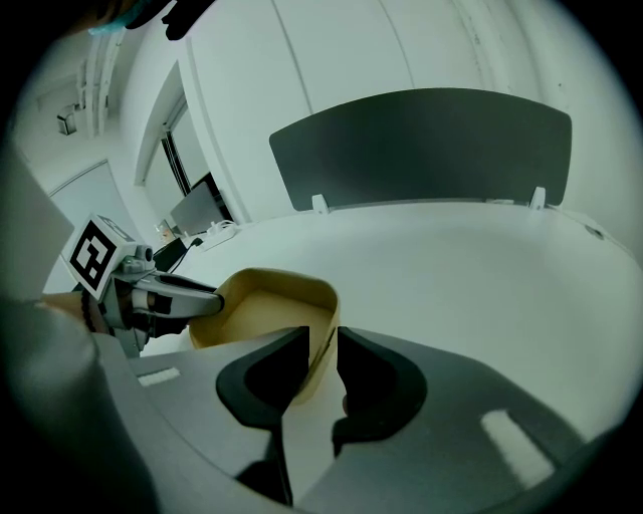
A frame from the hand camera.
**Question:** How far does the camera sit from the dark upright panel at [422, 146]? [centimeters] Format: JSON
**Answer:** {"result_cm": 23.9}

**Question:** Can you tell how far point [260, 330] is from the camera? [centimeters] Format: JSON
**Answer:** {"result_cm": 15.3}

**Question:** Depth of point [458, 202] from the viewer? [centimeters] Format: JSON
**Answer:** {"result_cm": 28.3}

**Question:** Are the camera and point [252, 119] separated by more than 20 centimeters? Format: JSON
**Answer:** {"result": true}

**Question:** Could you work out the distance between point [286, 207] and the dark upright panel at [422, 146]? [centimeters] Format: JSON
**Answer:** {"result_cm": 49.9}

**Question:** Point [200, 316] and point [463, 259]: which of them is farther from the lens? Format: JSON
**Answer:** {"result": "point [463, 259]"}

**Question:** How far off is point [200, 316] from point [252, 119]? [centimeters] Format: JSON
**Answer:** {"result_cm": 63.6}

